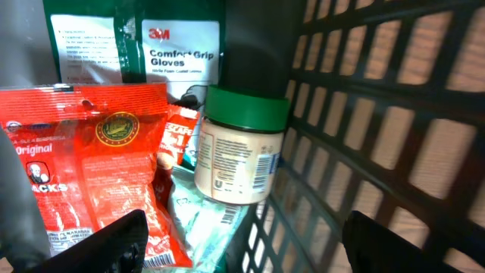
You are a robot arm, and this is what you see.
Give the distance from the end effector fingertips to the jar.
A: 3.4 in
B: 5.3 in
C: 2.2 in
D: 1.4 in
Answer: A
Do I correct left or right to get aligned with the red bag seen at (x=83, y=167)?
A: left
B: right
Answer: A
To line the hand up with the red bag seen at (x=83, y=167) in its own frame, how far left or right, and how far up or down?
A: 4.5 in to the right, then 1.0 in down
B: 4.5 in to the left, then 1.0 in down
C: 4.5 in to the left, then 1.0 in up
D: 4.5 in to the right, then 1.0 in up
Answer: B
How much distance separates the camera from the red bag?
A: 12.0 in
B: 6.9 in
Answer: B
